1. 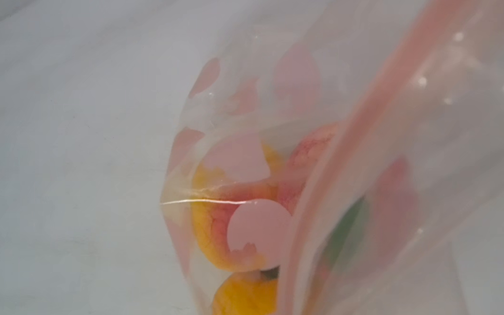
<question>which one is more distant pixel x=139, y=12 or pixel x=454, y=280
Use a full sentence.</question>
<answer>Depth comparison of pixel x=139, y=12 and pixel x=454, y=280: the farther is pixel x=139, y=12.</answer>
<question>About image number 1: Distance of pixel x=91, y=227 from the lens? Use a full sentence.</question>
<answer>Measured from the camera, pixel x=91, y=227 is 21.3 cm away.</answer>
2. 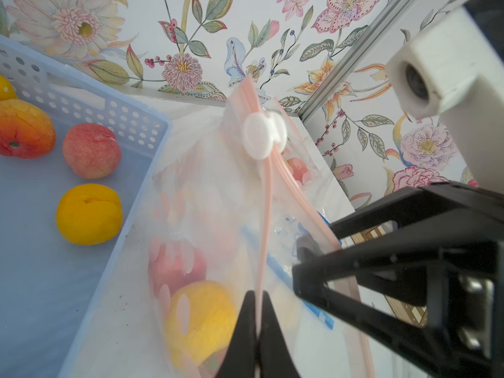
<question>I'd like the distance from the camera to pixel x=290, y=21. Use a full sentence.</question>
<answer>Pixel x=290, y=21 appears at a camera distance of 49.1 cm.</answer>
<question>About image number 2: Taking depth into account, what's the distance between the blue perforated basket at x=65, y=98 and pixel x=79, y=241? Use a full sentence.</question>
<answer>The real-world distance between the blue perforated basket at x=65, y=98 and pixel x=79, y=241 is approximately 19.5 cm.</answer>
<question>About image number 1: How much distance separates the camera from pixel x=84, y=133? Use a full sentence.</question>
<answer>Measured from the camera, pixel x=84, y=133 is 21.6 cm away.</answer>
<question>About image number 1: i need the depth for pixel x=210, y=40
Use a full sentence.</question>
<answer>The depth of pixel x=210, y=40 is 20.7 cm.</answer>
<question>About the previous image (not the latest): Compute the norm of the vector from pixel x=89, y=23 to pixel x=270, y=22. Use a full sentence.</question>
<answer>The Euclidean distance from pixel x=89, y=23 to pixel x=270, y=22 measures 11.5 cm.</answer>
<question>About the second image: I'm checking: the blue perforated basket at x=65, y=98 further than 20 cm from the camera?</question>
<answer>yes</answer>
